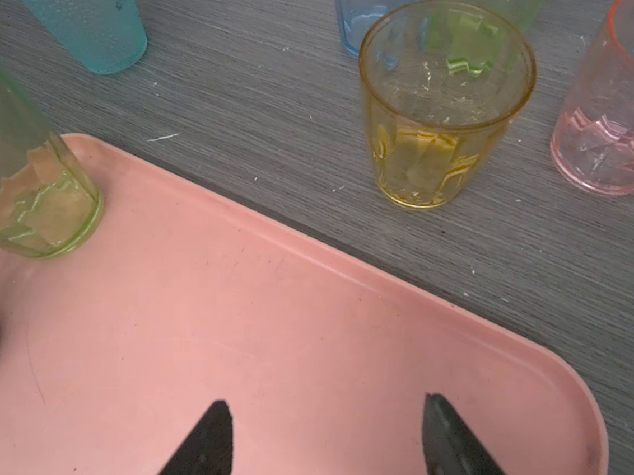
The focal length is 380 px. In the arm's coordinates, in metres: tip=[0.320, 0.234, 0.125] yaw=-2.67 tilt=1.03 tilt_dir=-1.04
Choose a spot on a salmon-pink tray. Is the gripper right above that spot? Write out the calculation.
Salmon-pink tray: pixel (200, 304)
Spot straight below the gripper: (345, 430)
Offset right in the image ≈ -0.083 m
Offset up in the image ≈ 0.061 m
Image right, in the arm's axes = (cos(yaw), sin(yaw)) = (cos(-2.67), sin(-2.67)) = (-0.891, -0.454)
Image up, in the arm's axes = (-sin(yaw), cos(yaw)) = (0.454, -0.891)
Move = offset right · image right + offset up · image up = -0.083 · (-0.891, -0.454) + 0.061 · (0.454, -0.891) = (0.102, -0.017) m
New position = tip + move = (0.320, 0.234) + (0.102, -0.017) = (0.422, 0.217) m
Length of the move = √(0.102² + (-0.017)²) = 0.103 m
Lined up (within 0.02 m)? 0.103 ≥ 0.02, so no
